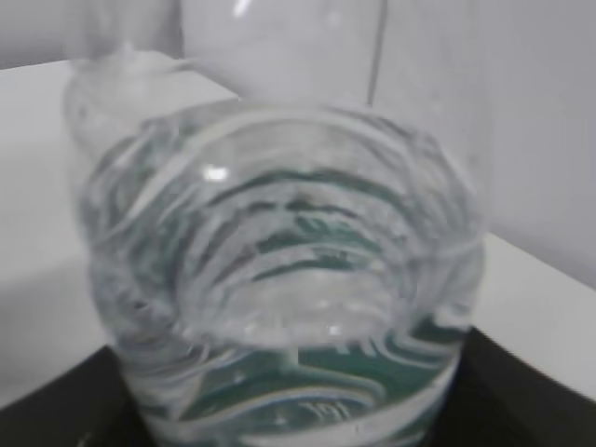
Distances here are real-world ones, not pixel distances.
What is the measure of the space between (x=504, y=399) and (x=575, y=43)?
0.964 ft

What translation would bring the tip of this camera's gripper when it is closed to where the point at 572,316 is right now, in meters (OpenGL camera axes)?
(0.174, -0.044, -0.171)

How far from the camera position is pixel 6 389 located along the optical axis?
0.21 metres

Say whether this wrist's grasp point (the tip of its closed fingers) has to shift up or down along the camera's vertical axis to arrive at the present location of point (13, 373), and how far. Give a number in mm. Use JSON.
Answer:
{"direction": "down", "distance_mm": 55}

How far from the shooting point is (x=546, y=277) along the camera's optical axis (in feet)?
1.06

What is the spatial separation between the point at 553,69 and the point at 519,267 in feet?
0.45

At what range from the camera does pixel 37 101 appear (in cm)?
49.8

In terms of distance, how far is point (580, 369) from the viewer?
25.7 cm

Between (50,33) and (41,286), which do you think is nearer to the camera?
(41,286)

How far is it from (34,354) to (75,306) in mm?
35

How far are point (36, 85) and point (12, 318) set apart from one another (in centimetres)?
38.3

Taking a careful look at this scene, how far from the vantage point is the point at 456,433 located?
0.248 feet

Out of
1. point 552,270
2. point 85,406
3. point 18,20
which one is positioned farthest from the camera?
point 18,20

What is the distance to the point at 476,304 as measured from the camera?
29.4 cm

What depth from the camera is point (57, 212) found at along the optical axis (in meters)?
0.34

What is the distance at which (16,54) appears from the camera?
23.88 inches

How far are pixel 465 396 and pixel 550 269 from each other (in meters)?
0.31

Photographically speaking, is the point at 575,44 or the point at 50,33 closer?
the point at 575,44

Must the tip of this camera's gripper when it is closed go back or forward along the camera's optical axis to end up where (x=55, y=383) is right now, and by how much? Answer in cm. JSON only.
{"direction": "back", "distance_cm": 4.8}

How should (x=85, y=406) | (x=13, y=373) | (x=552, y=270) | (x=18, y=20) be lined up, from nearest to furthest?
(x=85, y=406) → (x=13, y=373) → (x=552, y=270) → (x=18, y=20)

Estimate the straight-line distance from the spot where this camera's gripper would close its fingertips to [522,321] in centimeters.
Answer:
22.0

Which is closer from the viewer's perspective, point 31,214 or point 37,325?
point 37,325

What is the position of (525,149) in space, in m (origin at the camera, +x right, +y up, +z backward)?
(0.162, 0.041, -0.331)

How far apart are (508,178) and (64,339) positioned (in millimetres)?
314

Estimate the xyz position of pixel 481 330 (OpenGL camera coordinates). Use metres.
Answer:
(0.109, -0.074, -0.277)

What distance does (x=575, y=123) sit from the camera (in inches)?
11.95

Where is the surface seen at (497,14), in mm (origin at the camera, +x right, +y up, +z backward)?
(137, 133, -320)
